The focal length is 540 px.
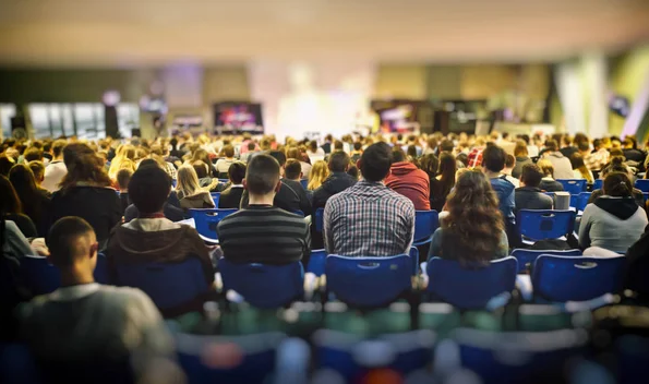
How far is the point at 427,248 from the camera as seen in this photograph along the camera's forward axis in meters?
4.90

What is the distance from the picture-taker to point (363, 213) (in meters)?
3.29

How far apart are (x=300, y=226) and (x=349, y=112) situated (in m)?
19.5

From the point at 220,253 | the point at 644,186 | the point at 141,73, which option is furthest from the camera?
the point at 141,73

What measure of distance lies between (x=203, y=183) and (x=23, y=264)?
326cm

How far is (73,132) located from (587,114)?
20.1 meters

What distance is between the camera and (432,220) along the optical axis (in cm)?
465

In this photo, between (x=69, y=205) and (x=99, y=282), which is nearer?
(x=99, y=282)

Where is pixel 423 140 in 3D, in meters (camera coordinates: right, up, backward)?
(2.45, 1.28, -13.27)

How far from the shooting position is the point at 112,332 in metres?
1.98

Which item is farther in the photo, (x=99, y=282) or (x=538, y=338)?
(x=99, y=282)

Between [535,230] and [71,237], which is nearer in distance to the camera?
[71,237]

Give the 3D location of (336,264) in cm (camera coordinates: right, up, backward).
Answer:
(7, -40, -294)

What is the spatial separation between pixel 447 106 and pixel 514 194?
1840 centimetres

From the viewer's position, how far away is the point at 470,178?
10.2 feet

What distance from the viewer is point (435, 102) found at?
23.2 metres

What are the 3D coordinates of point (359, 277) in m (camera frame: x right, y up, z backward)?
(0.19, -0.47, -2.95)

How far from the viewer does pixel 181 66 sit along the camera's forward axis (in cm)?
2258

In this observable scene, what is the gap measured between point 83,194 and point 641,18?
869 cm

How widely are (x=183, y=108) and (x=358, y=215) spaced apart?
21.0m

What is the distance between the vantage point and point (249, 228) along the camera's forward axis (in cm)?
307

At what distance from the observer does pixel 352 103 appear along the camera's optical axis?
22.3 meters

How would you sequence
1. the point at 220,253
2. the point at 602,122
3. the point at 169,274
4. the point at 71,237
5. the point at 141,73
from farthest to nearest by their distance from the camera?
the point at 141,73
the point at 602,122
the point at 220,253
the point at 169,274
the point at 71,237
